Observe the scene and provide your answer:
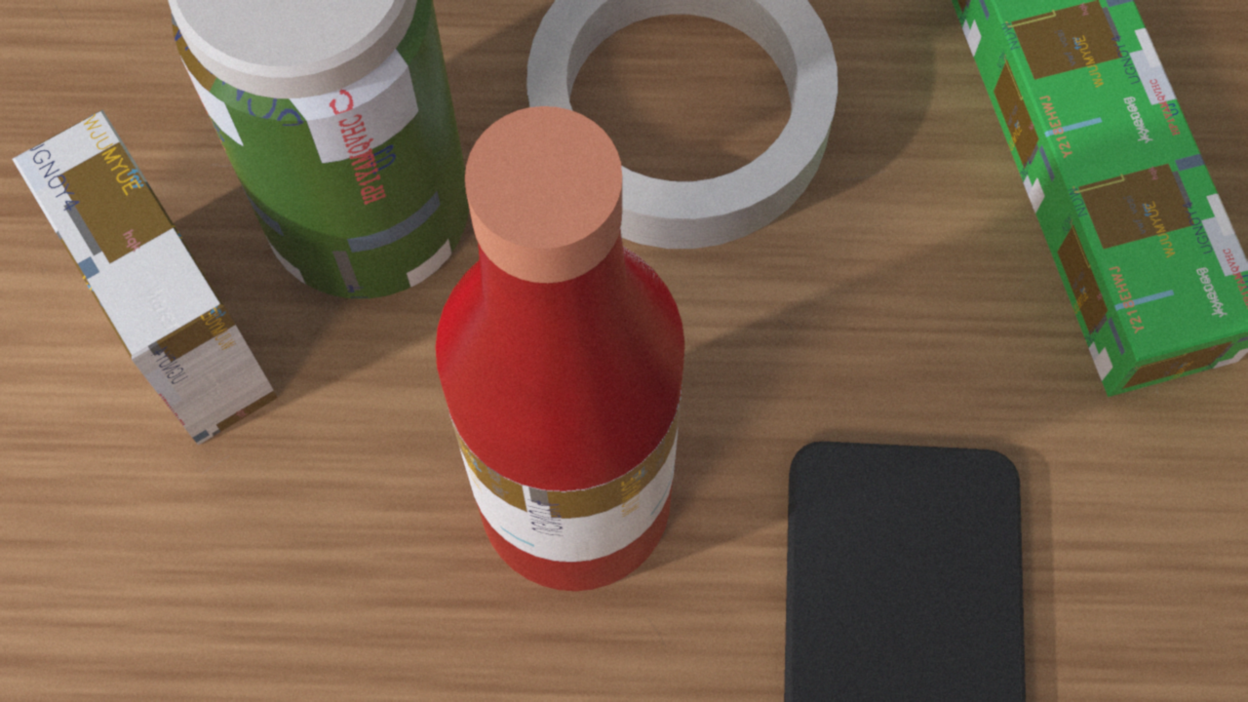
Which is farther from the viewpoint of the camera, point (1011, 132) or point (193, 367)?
point (1011, 132)

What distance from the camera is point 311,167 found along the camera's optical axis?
47.8cm

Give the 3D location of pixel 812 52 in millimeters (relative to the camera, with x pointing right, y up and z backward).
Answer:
(62, 98, -579)

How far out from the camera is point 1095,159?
55.3 cm

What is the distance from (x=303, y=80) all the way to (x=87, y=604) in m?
0.20

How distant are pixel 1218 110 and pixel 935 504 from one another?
17.6cm

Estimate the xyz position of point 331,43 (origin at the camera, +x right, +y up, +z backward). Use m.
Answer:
(-0.073, 0.077, -0.438)

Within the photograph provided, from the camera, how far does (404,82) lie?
0.46 meters

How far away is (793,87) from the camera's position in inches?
23.26

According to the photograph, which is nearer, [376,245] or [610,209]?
[610,209]

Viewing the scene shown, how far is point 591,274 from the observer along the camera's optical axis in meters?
0.35

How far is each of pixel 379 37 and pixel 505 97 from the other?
0.530ft

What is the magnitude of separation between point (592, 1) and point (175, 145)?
149 mm

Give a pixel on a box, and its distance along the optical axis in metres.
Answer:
(144, 277), 0.489 metres

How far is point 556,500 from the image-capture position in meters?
0.44

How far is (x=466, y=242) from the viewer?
22.92 inches

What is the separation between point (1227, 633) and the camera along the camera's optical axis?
0.54m

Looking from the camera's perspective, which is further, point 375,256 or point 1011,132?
point 1011,132
